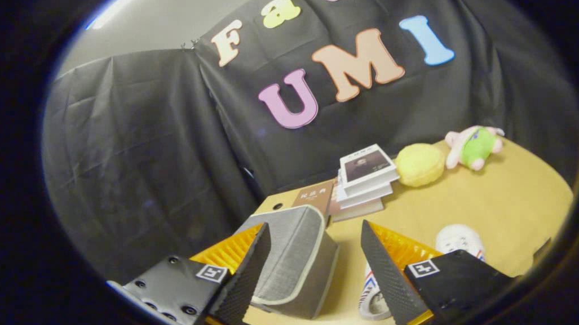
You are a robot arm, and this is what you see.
3D dist the surface at x=321, y=293 to the surface at x=392, y=119 (inches):
34
viewer distance to the surface at x=189, y=241 (inches):
32
the surface at x=321, y=293 distance from viewpoint (inches):
11
farther one between the surface at x=333, y=161 and the surface at x=454, y=183:
surface at x=333, y=161
